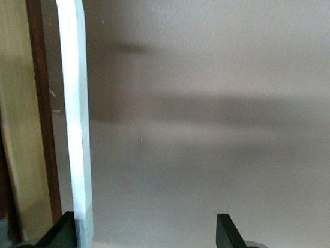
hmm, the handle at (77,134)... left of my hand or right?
Left.
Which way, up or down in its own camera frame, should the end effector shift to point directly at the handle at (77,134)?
Up.
